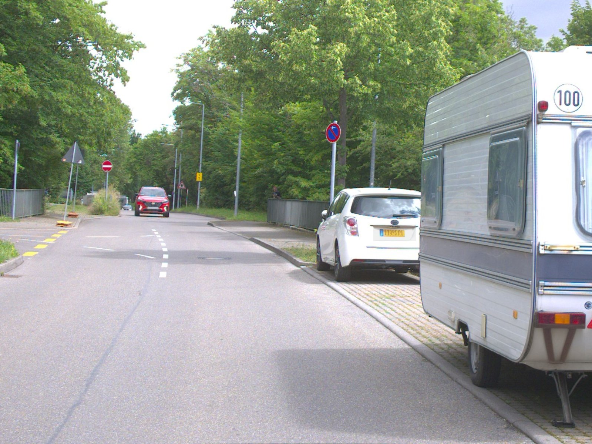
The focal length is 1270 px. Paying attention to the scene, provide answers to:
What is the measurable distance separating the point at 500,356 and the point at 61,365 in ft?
13.1

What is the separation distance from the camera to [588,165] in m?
7.87

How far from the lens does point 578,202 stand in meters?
7.83

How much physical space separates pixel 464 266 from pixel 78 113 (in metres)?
42.9

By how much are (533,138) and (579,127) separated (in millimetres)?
300

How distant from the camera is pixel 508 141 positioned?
883 cm

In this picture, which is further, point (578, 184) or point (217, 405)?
point (217, 405)

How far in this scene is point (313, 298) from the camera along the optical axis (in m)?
18.9

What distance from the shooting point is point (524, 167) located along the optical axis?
28.1 feet

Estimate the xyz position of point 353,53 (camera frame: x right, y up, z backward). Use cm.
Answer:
(118, 344, -2609)

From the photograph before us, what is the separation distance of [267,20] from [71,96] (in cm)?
2230

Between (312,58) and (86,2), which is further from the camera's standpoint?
(86,2)

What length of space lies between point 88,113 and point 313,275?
28.7 m

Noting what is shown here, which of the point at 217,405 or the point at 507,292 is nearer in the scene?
the point at 507,292

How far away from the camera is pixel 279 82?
1156 inches

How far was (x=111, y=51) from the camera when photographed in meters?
51.5

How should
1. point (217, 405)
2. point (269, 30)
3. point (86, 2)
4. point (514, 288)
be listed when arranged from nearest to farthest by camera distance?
point (514, 288), point (217, 405), point (269, 30), point (86, 2)

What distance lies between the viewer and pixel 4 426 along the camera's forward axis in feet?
27.6

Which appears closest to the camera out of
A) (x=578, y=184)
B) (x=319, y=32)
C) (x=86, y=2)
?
(x=578, y=184)

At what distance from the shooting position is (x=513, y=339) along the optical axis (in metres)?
8.46

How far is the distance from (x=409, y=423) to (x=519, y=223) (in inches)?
61.4

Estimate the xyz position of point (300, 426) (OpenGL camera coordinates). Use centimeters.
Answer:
(3, -138, -862)

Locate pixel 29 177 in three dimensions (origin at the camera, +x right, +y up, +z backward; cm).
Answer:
(-1085, 178, -5149)
